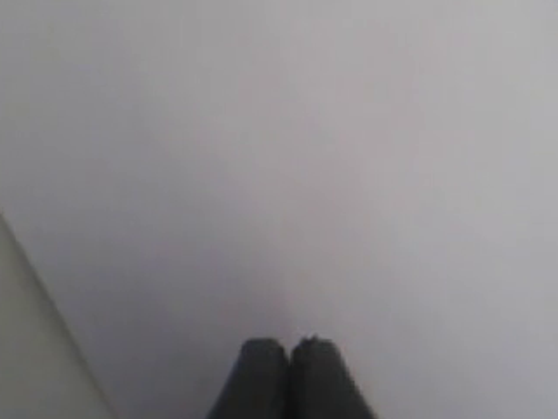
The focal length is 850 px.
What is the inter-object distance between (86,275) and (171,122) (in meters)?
0.030

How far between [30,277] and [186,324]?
24mm

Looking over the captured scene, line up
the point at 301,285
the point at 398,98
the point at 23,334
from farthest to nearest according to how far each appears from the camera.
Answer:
the point at 398,98 > the point at 301,285 > the point at 23,334

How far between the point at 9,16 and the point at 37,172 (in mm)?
26

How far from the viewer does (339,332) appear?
0.466ft

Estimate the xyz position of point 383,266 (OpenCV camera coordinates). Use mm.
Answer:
(18, 10, 150)

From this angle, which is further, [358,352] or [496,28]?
[496,28]

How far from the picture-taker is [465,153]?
0.166 m

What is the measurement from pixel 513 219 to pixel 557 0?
5.8cm

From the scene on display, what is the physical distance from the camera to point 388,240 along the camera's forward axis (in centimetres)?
15.2

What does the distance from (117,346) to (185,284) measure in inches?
0.56

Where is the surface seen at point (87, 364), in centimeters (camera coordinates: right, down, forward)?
(-2.7, 2.2, 12.2)

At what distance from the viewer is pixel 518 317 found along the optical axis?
0.524 ft

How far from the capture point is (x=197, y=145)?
141 millimetres

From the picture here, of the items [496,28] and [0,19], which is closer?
[0,19]

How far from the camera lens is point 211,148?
142 millimetres

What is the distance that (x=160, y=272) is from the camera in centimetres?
13.1

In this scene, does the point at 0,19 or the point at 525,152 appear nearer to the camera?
the point at 0,19

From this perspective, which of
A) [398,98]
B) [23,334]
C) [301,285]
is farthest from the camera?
[398,98]

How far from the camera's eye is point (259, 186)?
0.144m

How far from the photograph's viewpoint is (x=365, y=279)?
0.484 ft

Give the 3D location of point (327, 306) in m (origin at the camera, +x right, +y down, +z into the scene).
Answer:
(0.008, 0.016, 0.142)

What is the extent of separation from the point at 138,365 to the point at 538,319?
0.255 feet
